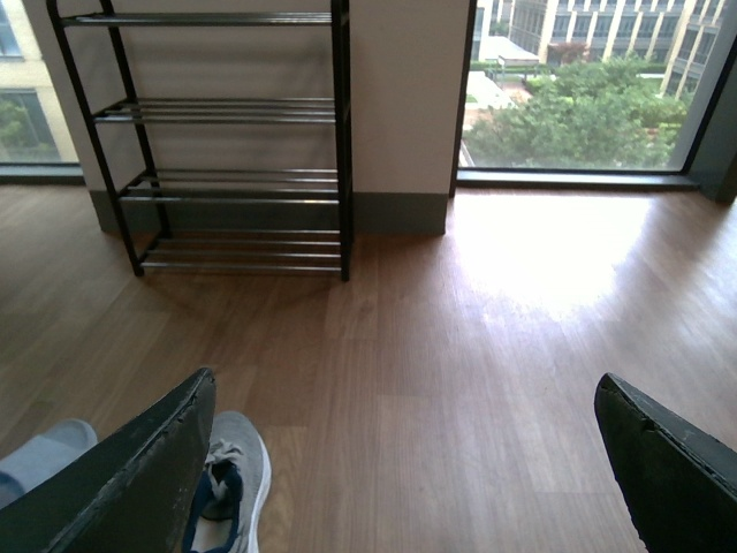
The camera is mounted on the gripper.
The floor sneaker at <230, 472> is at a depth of 61.3 centimeters.
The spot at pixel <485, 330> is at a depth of 90.8 centimeters.
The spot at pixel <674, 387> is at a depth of 77.8 centimeters.
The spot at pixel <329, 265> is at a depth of 112.3 centimeters.
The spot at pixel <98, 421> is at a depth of 70.8 centimeters.
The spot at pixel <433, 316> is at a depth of 94.8 centimeters.
